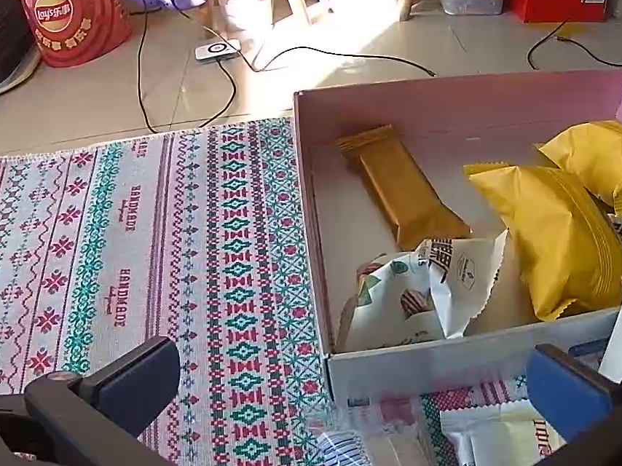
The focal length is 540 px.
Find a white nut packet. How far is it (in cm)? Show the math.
Pixel: (420, 295)
Edges: (349, 301), (494, 281)
Apparent span = √((494 - 349)² + (301 - 281)²) = 146 px
Actual span ≈ 6.4 cm
Distance = focal length × actual span / apparent span = 540 × 6.4 / 146 = 23.7 cm
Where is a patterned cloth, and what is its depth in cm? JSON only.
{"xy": [44, 262], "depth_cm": 30.2}
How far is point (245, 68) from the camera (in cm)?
105.3
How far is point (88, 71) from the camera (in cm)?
109.0
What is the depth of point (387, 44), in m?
1.112
